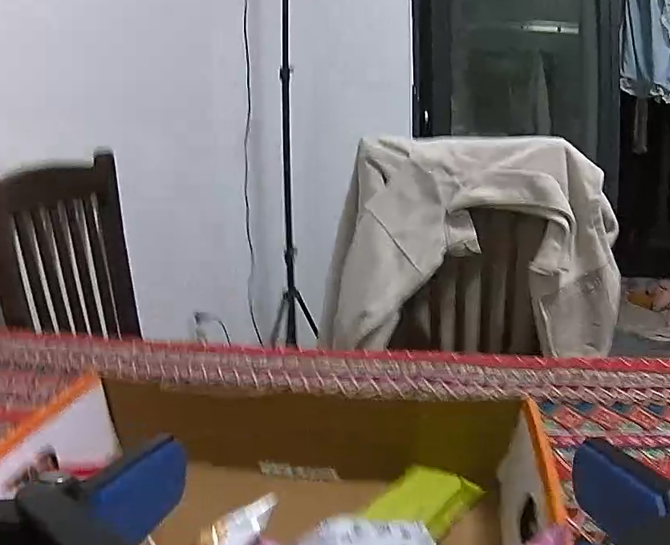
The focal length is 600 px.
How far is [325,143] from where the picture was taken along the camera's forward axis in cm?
184.8

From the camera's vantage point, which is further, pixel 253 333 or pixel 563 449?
pixel 253 333

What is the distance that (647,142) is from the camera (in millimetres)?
2795

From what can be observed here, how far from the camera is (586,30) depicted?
1780 mm

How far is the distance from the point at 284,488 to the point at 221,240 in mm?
1388

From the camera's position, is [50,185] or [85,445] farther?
[50,185]

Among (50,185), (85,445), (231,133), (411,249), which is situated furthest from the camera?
(231,133)

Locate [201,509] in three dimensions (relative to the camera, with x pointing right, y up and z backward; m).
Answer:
(-0.095, -0.163, -0.386)

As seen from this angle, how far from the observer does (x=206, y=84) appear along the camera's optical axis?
1.620m

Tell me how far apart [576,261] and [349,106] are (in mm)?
995

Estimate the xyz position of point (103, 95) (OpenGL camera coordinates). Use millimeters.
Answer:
(-505, 384, -1192)

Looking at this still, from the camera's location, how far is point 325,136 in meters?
1.844

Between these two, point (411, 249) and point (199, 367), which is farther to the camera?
point (411, 249)

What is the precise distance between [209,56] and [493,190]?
0.965m

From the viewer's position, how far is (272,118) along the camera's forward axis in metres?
1.802

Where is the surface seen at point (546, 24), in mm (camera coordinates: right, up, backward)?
(709, 863, -1839)

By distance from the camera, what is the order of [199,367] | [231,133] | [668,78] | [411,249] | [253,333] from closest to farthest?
1. [199,367]
2. [411,249]
3. [231,133]
4. [253,333]
5. [668,78]

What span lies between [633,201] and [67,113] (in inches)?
110.92

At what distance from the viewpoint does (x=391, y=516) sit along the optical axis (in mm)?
312

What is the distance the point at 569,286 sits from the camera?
43.01 inches

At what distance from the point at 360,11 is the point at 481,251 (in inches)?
40.48

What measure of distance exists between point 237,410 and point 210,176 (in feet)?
4.354

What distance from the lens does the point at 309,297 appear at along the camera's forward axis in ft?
6.345
